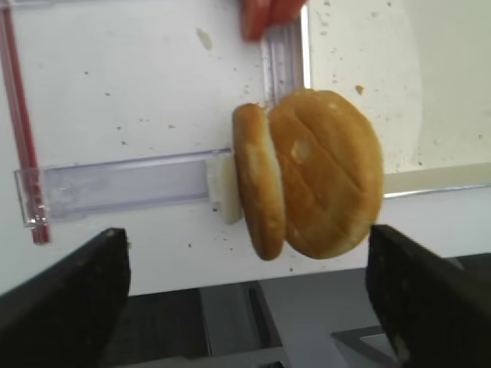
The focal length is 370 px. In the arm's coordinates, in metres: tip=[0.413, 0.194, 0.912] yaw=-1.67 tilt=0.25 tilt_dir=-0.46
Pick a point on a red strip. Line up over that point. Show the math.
Red strip: at (19, 115)
Going straight down, the gripper lands at: (232, 195)
Error right in the image ≈ -0.134 m
Error up in the image ≈ 0.044 m
Image right, in the arm's axes = (cos(yaw), sin(yaw)) = (cos(-1.67), sin(-1.67)) = (-0.099, -0.995)
Image up, in the arm's axes = (-sin(yaw), cos(yaw)) = (0.995, -0.099)
Move = error right × image right + error up × image up = -0.134 × (-0.099, -0.995) + 0.044 × (0.995, -0.099) = (0.057, 0.129) m
Target = tip + move = (0.413, 0.194) + (0.057, 0.129) = (0.470, 0.323) m
Distance to move = √(0.057² + 0.129²) = 0.141 m
Already lined up (within 0.02 m)? 0.141 ≥ 0.02, so no
